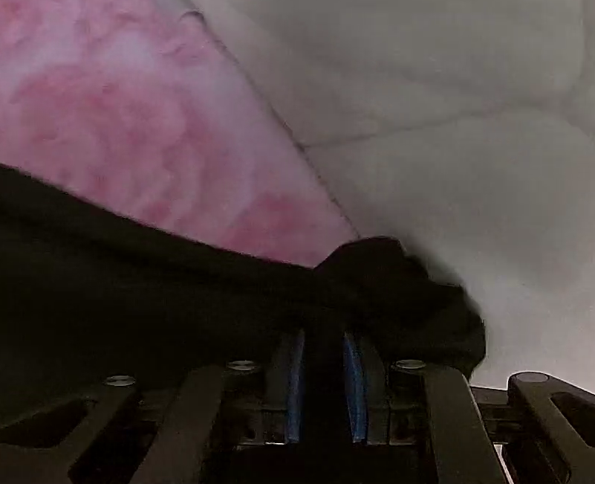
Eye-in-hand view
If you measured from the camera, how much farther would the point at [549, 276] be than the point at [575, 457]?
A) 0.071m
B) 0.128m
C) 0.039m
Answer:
A
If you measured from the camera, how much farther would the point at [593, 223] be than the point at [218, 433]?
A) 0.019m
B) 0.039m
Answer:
B
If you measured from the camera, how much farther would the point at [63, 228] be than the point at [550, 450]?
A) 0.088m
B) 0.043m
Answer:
A
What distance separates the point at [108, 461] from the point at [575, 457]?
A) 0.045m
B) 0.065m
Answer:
B
